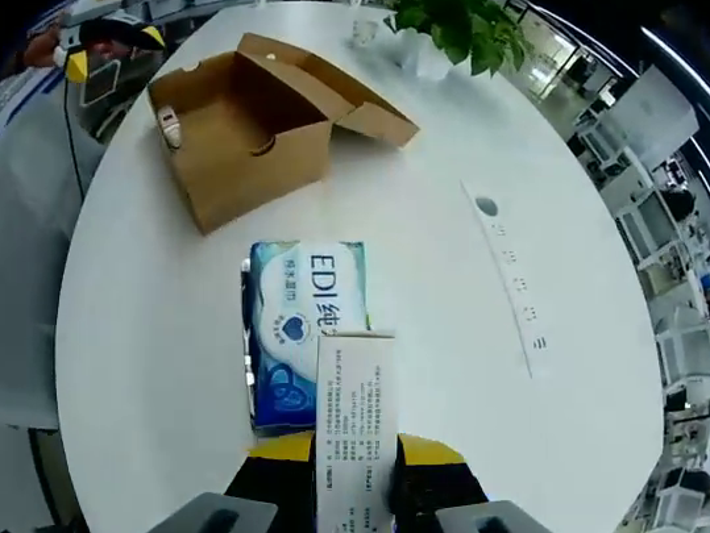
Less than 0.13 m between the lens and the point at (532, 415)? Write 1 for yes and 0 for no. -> 0
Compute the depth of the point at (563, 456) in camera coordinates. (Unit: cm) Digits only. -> 23.2
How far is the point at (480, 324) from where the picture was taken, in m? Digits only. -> 0.289
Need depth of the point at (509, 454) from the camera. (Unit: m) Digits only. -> 0.225
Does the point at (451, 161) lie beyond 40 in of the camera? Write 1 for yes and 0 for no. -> 0
